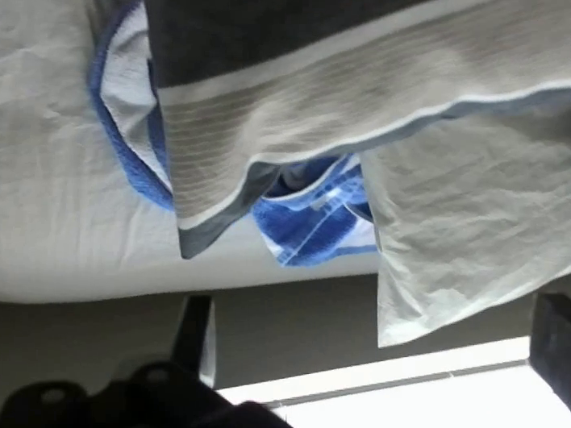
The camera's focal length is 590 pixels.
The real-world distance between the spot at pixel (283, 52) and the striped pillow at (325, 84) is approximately 2.8 centimetres.
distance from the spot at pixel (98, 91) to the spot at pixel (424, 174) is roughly 34.8 centimetres
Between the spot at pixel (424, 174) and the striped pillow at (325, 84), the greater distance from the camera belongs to the spot at pixel (424, 174).
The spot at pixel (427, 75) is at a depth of 33.1 centimetres.
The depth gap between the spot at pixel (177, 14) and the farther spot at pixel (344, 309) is 65.6 centimetres.
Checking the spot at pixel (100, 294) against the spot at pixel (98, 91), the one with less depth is the spot at pixel (98, 91).
